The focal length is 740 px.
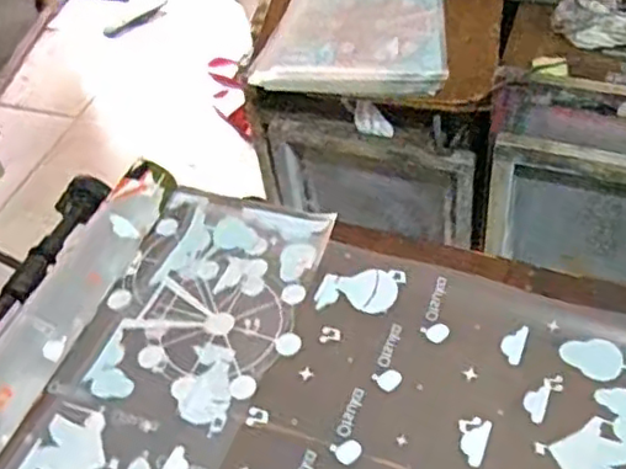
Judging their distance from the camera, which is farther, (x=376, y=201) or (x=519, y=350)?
(x=376, y=201)

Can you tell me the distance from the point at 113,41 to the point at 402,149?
4.993ft

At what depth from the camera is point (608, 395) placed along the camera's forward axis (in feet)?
2.394

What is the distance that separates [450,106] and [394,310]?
0.571 metres

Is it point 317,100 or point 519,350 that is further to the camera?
point 317,100

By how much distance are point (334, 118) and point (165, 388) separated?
74.8cm

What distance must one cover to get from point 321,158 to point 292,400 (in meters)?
0.799

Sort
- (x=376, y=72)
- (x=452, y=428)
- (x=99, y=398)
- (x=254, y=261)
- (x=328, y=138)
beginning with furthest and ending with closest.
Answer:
(x=328, y=138)
(x=376, y=72)
(x=254, y=261)
(x=99, y=398)
(x=452, y=428)

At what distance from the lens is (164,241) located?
0.946m

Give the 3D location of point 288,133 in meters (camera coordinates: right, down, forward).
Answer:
(-0.047, -0.202, 1.470)

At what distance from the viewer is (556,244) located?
1.422 meters

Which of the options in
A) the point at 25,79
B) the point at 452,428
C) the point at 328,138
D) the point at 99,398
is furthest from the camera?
the point at 25,79

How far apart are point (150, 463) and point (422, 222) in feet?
2.855

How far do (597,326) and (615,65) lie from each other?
713mm

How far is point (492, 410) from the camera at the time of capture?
29.29 inches

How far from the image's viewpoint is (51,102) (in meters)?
2.460

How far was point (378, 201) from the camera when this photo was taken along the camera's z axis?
152.7 cm

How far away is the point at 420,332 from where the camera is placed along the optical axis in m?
0.815

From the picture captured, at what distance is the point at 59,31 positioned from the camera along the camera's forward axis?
2700 millimetres

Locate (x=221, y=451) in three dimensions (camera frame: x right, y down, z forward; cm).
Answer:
(-9.1, 21.8, 76.4)

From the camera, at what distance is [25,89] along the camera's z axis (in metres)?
2.494

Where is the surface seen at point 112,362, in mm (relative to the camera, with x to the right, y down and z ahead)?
(-221, 142, 850)

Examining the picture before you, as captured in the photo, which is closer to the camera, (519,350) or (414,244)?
(519,350)
